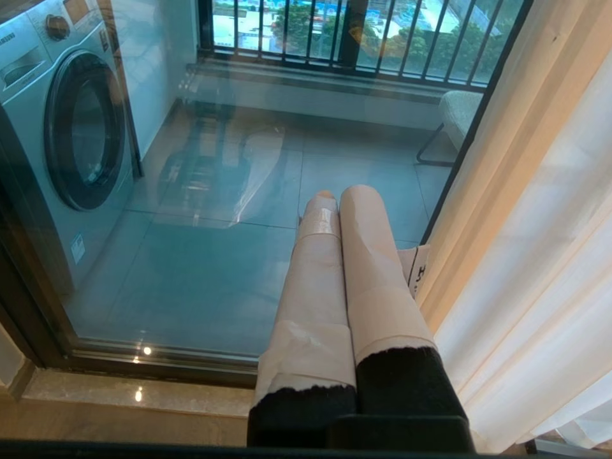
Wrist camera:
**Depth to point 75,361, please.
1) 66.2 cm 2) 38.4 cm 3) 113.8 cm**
3

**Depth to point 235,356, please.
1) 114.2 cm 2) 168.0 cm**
1

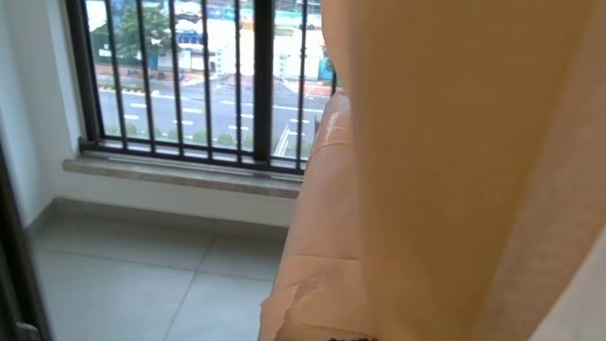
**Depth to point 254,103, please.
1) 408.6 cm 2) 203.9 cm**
2

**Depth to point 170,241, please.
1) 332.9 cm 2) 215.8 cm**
2

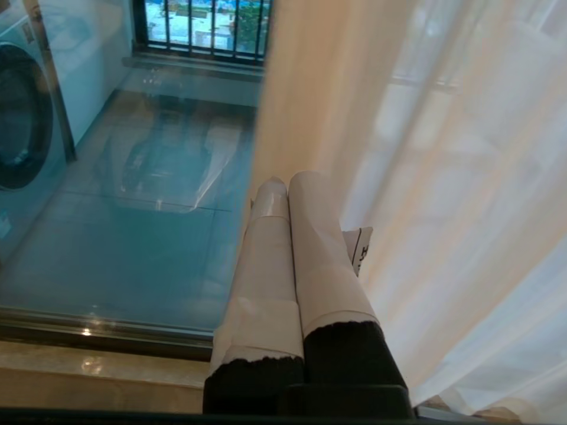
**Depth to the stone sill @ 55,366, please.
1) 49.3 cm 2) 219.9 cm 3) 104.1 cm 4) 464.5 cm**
3

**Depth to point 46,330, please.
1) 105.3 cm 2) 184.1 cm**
1

